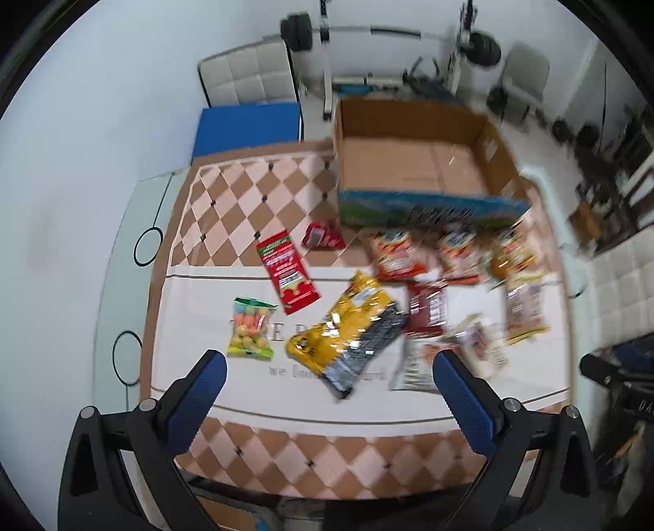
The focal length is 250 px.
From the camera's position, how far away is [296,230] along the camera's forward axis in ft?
1.473

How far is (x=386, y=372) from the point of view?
35.4 cm

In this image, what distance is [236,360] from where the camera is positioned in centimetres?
37.1

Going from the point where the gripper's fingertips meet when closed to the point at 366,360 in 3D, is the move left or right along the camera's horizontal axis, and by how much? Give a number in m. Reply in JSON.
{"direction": "right", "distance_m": 0.055}

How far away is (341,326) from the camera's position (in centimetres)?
36.3

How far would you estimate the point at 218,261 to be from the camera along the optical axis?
1.436ft

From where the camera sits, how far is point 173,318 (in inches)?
15.99

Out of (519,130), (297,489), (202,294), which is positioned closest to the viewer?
(297,489)

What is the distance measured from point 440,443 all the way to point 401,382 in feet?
0.418

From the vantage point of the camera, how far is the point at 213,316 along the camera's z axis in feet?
1.317

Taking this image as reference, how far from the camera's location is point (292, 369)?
1.187 ft

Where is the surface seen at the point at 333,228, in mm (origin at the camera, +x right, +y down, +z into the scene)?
(10, -85, 445)

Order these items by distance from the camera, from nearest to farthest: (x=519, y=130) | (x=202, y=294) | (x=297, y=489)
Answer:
(x=297, y=489) < (x=202, y=294) < (x=519, y=130)

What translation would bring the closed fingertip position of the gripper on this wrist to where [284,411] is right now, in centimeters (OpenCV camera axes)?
(-6.5, 16.3, 21.0)

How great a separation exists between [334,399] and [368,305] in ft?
0.483

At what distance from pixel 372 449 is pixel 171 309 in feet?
1.380

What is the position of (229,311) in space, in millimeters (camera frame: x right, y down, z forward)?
(-163, 56, 404)

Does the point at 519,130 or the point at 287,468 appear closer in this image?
the point at 287,468

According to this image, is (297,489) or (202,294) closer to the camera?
(297,489)

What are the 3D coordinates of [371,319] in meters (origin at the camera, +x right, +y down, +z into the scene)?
(0.062, 0.061, 0.365)

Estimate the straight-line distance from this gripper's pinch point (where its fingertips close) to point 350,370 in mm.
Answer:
234

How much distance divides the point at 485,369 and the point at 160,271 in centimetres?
61.9

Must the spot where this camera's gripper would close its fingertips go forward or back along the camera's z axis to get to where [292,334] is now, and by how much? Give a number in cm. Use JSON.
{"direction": "forward", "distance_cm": 25.2}

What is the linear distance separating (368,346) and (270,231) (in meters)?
0.261

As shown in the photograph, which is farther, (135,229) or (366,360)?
(135,229)

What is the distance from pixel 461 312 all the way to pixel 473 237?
0.139 m

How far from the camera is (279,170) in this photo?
1.642 ft
